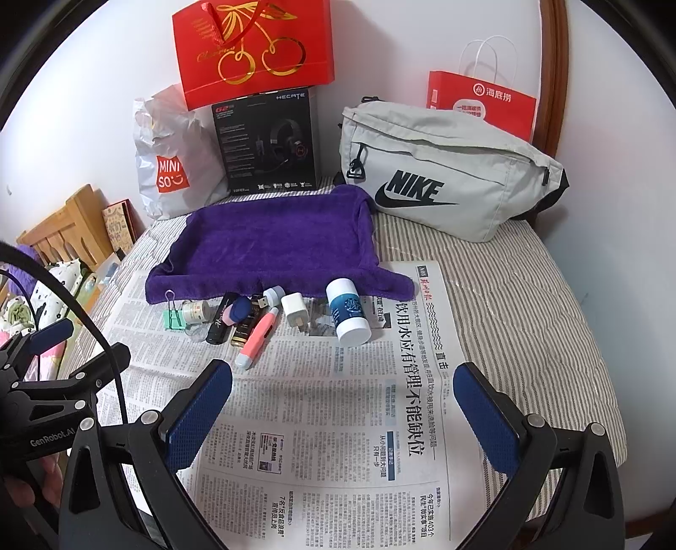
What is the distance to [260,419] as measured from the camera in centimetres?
22.3

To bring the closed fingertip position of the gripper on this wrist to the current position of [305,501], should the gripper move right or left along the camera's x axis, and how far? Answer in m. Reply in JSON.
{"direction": "left", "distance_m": 0.035}

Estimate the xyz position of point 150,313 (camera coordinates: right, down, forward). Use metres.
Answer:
(-0.303, 0.039, 0.324)

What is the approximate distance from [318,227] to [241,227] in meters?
0.149

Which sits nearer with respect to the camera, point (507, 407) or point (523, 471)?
point (523, 471)

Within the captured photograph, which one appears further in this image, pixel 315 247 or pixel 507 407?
pixel 315 247

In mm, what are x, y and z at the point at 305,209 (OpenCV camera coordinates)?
(-70, -144, 457)

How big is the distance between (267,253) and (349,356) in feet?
0.707

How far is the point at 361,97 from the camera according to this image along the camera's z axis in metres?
0.459

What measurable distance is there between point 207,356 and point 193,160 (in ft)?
1.312

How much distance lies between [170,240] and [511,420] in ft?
1.937

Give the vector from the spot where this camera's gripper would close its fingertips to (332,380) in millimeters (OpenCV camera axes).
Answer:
(-12, 55, 118)

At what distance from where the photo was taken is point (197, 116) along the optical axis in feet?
1.418

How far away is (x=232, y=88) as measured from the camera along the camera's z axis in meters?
0.363

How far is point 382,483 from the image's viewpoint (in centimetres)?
18.2

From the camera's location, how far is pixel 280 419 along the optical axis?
224 millimetres

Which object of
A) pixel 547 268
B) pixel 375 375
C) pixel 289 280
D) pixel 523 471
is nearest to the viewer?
pixel 523 471

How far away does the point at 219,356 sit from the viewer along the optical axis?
276 mm

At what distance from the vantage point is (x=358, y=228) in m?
0.403

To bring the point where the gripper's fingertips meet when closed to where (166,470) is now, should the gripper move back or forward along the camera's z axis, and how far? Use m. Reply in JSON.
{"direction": "back", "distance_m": 0.087}

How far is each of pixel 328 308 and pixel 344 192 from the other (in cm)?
24.0

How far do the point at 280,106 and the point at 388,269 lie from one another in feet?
1.230

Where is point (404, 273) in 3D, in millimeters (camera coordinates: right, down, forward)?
(84, -20, 351)

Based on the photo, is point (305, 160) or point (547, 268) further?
point (305, 160)

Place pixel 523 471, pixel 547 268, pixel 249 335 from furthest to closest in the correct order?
pixel 547 268 → pixel 249 335 → pixel 523 471

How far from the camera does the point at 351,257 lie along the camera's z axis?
37.8 centimetres

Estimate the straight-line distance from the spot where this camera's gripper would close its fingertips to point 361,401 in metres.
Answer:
0.128
